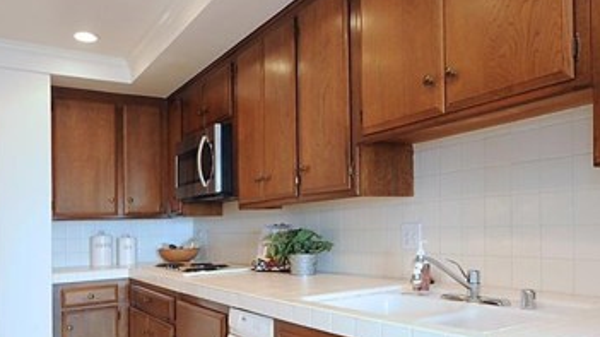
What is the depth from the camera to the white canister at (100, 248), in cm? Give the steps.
Opposite edges: (101, 232), (101, 268)
Actual size across the view ≈ 27.0 cm
Apparent size = 268 - 232 = 36 px
Focal length ≈ 540 px
Depth = focal length × actual size / apparent size = 540 × 27.0 / 36 = 405.0 cm
